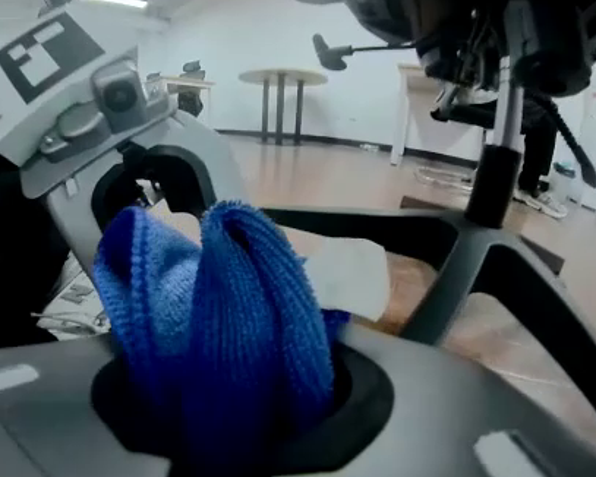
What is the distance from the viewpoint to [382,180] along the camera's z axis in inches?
45.90

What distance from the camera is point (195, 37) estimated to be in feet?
7.725

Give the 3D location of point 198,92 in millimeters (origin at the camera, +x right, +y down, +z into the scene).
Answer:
(-1330, -2025, 2441)

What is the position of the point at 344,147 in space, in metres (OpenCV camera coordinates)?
(0.560, -1.014, 2.396)

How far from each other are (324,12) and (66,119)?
316.7 centimetres

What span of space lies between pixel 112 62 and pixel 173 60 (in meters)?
4.370

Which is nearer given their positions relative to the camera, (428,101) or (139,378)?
(139,378)

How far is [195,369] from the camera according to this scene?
6.8 cm

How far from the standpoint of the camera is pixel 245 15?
2.058 metres

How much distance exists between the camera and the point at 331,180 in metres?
1.047

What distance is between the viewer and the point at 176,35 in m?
2.420

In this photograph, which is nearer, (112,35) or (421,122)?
(112,35)

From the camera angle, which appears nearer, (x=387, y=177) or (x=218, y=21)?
(x=387, y=177)

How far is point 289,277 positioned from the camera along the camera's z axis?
0.239 ft

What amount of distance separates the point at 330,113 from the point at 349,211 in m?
2.529

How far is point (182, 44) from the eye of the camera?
246.7 centimetres

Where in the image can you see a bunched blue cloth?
(208, 302)

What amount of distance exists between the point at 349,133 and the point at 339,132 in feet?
0.402

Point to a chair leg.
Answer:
(523, 293)
